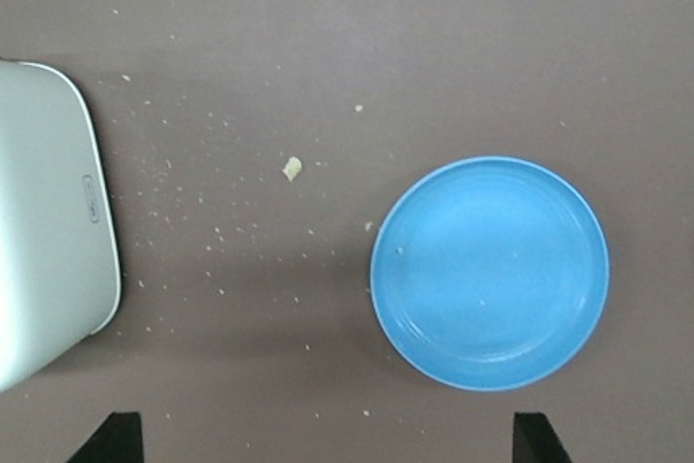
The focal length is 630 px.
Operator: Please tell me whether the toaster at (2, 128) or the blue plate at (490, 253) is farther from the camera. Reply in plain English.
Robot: Of the two, the toaster at (2, 128) and the blue plate at (490, 253), the farther is the blue plate.
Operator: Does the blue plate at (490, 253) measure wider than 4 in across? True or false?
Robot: True
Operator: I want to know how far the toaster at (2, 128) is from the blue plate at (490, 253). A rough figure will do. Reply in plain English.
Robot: Taking depth into account, the toaster at (2, 128) and the blue plate at (490, 253) are 38 cm apart.
